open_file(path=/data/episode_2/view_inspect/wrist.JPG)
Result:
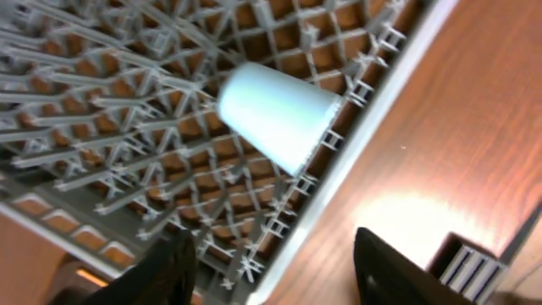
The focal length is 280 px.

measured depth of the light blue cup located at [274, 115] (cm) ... 20.6
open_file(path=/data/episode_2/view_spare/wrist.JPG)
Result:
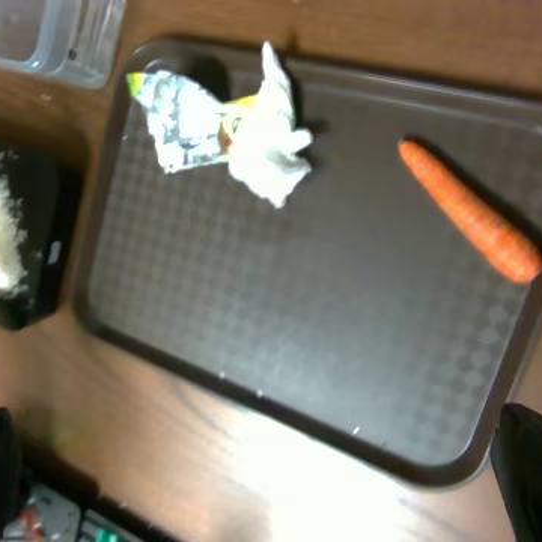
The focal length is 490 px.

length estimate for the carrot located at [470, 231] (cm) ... 13.6
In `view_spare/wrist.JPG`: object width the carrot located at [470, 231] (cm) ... 2.9
